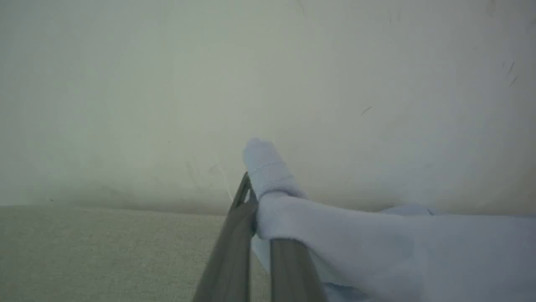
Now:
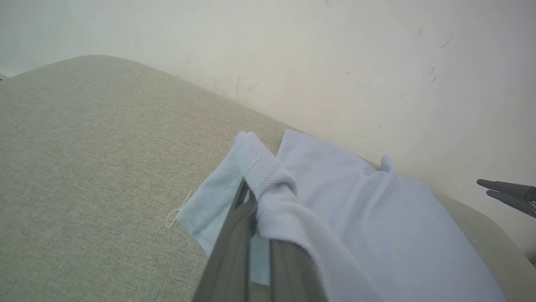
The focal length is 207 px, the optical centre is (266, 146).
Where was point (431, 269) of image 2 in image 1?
out of view
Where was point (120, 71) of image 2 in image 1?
out of view
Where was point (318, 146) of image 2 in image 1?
out of view
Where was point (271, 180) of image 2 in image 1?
moved
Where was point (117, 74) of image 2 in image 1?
out of view
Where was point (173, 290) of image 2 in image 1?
out of view
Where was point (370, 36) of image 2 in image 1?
[411, 54]
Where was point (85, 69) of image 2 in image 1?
out of view
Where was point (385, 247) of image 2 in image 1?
out of view
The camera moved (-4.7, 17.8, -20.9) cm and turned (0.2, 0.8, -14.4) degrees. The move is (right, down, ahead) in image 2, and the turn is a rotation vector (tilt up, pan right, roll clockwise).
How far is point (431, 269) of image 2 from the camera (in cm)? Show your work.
Same point in image 1: out of view, so can't triangulate
Depth by eye ≈ 24.4 cm
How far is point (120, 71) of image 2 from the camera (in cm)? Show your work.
Same point in image 1: out of view, so can't triangulate
Depth by eye ≈ 36.8 cm
